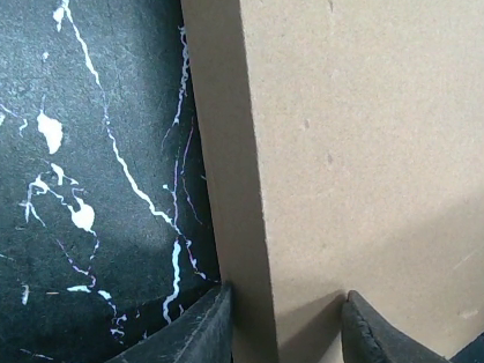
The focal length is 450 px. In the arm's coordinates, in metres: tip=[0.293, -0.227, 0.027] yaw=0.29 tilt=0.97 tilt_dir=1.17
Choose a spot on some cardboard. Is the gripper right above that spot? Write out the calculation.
Cardboard: at (343, 74)
Where the gripper would land: (285, 299)
Error right in the picture ≈ 0.008 m
Error up in the picture ≈ 0.069 m
Picture right, in the arm's axes = (cos(yaw), sin(yaw)) = (cos(0.29), sin(0.29)) = (0.958, 0.286)
Picture up, in the arm's axes = (-sin(yaw), cos(yaw)) = (-0.286, 0.958)
Move = error right × picture right + error up × picture up = 0.008 × (0.958, 0.286) + 0.069 × (-0.286, 0.958) = (-0.012, 0.068) m
Goal = tip + move = (0.293, -0.227) + (-0.012, 0.068) = (0.281, -0.159) m
Length of the move = √((-0.012)² + 0.068²) = 0.069 m
Lined up (within 0.02 m)? 0.069 ≥ 0.02, so no
